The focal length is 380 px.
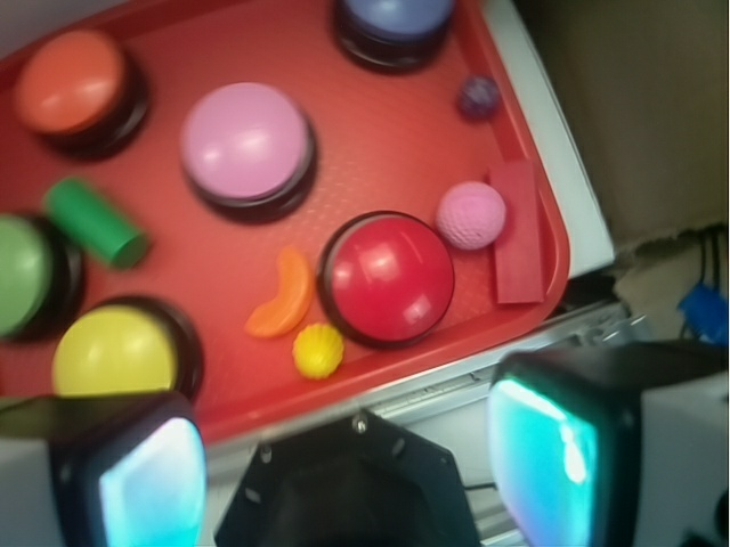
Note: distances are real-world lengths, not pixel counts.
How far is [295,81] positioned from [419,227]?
0.447 ft

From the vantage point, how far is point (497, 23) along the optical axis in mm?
268

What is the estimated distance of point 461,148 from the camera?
0.259 meters

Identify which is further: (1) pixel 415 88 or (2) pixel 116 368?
(1) pixel 415 88

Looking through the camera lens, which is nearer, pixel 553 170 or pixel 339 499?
pixel 339 499

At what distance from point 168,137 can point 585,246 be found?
299 mm

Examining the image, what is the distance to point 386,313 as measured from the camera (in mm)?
215

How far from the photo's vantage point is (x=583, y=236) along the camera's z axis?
0.259 m

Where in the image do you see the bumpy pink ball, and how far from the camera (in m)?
[470,213], 0.218 m

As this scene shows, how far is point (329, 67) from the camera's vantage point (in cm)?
25.8

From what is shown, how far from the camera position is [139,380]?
204 millimetres

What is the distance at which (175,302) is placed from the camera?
24.2cm

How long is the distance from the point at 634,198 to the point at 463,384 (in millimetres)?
173

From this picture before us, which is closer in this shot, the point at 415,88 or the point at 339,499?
the point at 339,499

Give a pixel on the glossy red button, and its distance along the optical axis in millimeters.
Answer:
[389,276], 213 millimeters

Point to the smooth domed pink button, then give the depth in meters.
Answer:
[246, 145], 0.216 meters

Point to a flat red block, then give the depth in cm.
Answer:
[518, 235], 23.5 cm

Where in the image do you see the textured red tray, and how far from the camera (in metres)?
(228, 298), 0.244 metres

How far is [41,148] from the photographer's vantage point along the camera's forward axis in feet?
0.801

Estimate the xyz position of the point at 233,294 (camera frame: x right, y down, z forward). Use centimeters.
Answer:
(-7.4, 1.0, 24.4)

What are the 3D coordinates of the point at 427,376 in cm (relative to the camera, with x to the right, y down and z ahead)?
(5.2, 6.3, 24.3)

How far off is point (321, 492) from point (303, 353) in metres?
0.077
